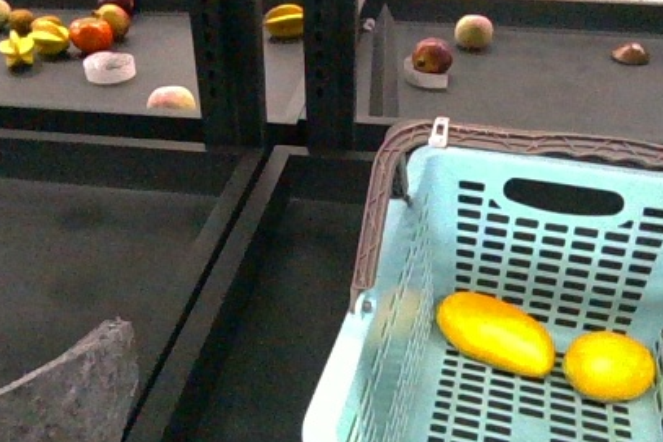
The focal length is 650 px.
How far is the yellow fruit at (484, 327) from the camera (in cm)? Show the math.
True span ≈ 11.5 cm
Opposite edges: (439, 310), (554, 355)
Span in pixels = √((554 − 439)² + (355 − 310)²) = 123 px
Depth = focal length × true span ÷ span in pixels = 650 × 11.5 ÷ 123 = 60.8 cm
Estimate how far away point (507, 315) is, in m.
0.625
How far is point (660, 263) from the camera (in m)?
0.601
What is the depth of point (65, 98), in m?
1.243
